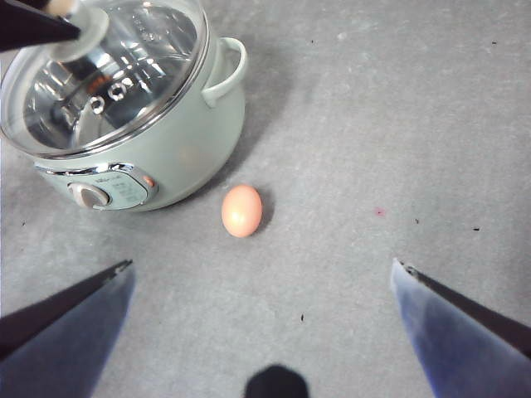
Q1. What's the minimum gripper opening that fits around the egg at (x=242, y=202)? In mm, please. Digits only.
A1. 42

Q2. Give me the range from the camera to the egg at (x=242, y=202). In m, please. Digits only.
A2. 0.385

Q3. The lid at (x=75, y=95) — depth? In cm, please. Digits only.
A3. 45.2

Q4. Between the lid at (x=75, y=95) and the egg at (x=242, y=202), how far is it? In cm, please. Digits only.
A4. 25.2

